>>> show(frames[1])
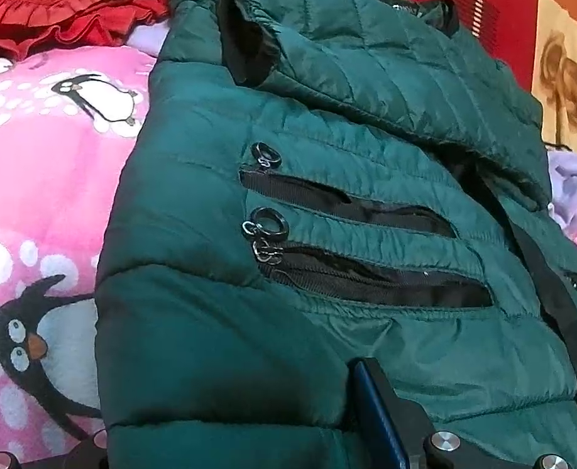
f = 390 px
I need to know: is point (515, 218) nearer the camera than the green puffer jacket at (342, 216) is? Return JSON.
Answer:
{"result": false}
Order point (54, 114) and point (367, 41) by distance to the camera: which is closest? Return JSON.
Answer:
{"result": "point (54, 114)"}
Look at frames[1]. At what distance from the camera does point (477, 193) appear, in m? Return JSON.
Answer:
{"result_m": 0.242}
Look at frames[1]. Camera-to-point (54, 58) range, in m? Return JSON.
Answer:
{"result_m": 0.213}
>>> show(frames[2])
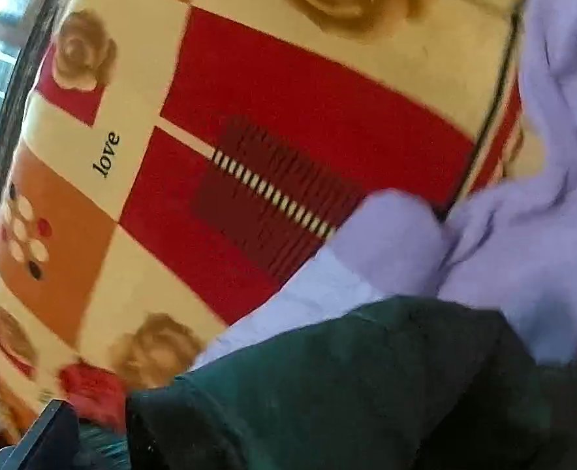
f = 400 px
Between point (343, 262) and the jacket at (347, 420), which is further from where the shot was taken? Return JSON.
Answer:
{"result": "point (343, 262)"}
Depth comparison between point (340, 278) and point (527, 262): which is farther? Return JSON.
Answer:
{"result": "point (340, 278)"}
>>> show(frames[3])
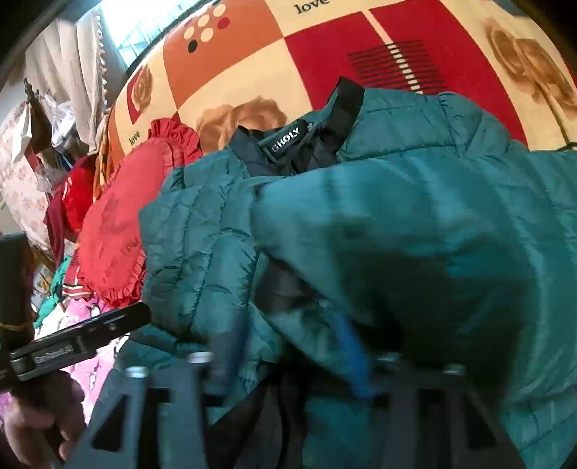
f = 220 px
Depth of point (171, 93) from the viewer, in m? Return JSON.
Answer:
{"result_m": 0.355}
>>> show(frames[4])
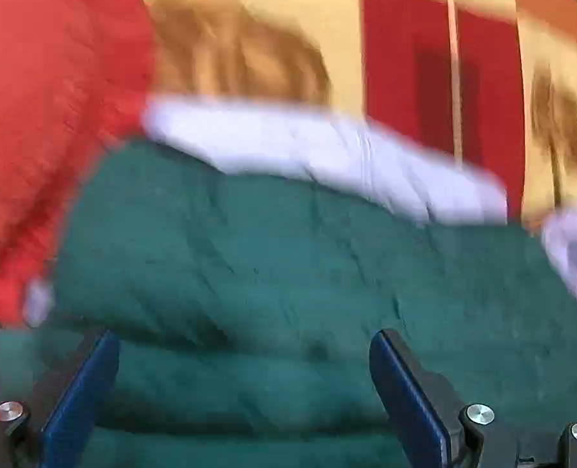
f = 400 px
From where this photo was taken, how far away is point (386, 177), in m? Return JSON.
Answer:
{"result_m": 0.351}
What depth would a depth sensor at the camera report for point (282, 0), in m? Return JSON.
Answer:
{"result_m": 0.328}
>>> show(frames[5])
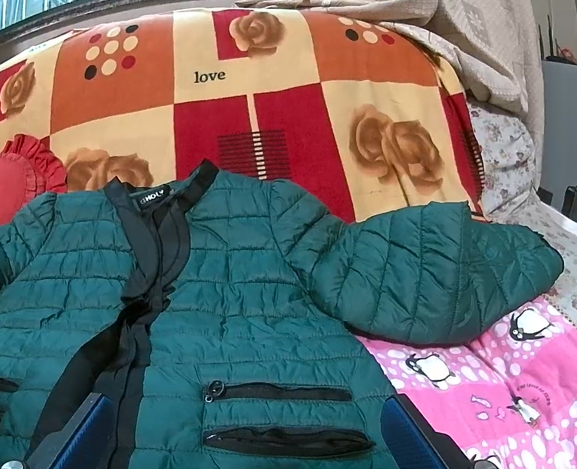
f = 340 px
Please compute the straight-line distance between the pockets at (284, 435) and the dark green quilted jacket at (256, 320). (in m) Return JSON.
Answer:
{"result_m": 0.157}
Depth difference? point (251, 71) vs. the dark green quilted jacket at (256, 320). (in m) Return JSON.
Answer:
{"result_m": 0.224}
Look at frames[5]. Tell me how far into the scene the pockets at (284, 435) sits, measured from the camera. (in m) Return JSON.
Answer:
{"result_m": 0.188}
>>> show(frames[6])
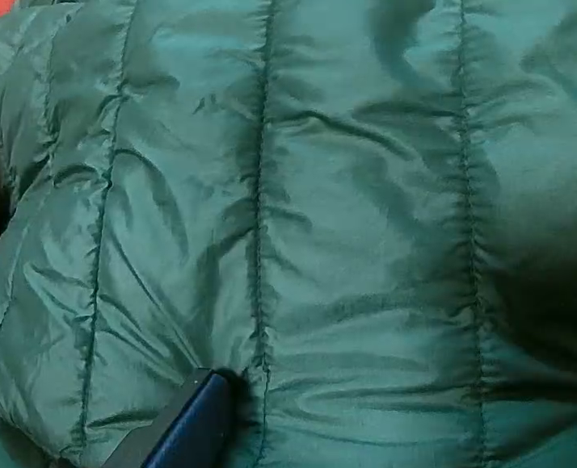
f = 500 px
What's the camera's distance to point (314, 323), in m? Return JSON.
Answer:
{"result_m": 0.104}
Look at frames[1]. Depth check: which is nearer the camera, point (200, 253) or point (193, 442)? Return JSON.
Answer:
{"result": "point (193, 442)"}
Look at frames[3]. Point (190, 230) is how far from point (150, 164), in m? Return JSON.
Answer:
{"result_m": 0.247}
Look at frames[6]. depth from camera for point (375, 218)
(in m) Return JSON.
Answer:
{"result_m": 0.099}
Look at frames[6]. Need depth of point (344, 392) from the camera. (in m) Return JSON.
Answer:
{"result_m": 0.098}
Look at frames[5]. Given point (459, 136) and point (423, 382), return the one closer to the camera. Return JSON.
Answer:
{"result": "point (423, 382)"}
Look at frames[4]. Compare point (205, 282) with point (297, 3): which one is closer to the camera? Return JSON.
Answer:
{"result": "point (205, 282)"}
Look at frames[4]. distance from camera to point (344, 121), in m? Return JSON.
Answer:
{"result_m": 0.351}
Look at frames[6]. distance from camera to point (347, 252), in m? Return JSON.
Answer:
{"result_m": 0.101}
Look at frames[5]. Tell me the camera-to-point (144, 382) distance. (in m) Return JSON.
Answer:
{"result_m": 0.217}
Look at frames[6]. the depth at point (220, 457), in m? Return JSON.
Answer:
{"result_m": 0.111}
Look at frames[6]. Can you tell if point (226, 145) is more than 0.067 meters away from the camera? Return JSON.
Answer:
{"result": true}
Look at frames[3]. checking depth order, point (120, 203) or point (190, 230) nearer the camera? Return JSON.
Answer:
{"result": "point (190, 230)"}
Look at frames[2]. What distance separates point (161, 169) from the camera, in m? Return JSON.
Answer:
{"result_m": 0.398}
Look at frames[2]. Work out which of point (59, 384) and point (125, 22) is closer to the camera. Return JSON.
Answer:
{"result": "point (125, 22)"}
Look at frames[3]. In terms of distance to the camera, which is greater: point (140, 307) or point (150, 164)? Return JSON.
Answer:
{"result": "point (150, 164)"}
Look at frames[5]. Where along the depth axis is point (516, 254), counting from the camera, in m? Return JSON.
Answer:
{"result_m": 0.385}
